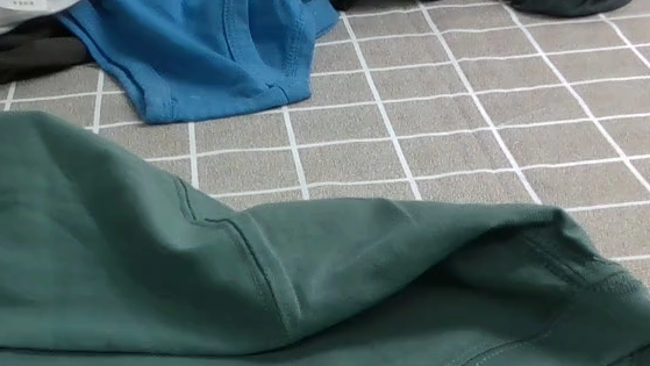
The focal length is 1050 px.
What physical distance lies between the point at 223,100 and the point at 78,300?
0.179 m

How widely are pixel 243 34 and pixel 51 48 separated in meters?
0.107

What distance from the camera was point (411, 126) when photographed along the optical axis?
0.521m

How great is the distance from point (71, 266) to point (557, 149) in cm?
23.2

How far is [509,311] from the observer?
38.3cm

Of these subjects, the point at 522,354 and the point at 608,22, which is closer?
the point at 522,354

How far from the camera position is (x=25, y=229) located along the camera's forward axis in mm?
410

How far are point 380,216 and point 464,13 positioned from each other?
28.8 cm

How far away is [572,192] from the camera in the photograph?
466 millimetres

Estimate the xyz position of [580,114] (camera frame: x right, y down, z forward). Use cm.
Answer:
(12.4, -3.3, 52.9)

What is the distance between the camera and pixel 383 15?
0.645m

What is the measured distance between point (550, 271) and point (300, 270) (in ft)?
0.285

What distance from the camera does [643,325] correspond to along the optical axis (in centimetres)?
36.0

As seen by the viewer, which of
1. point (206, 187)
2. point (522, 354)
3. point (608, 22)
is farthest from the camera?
point (608, 22)

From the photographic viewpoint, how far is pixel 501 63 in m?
0.581

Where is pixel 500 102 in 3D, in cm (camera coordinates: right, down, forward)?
(8.8, -4.0, 54.2)

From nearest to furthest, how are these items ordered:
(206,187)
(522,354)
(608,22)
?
1. (522,354)
2. (206,187)
3. (608,22)

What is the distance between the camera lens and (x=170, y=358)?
0.372 m

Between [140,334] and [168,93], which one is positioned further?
[168,93]

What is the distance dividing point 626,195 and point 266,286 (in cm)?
17.7

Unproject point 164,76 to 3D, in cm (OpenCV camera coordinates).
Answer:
(-8.7, -5.8, 56.8)

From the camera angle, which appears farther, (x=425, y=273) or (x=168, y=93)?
(x=168, y=93)

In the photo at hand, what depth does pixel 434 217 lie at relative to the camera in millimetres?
376
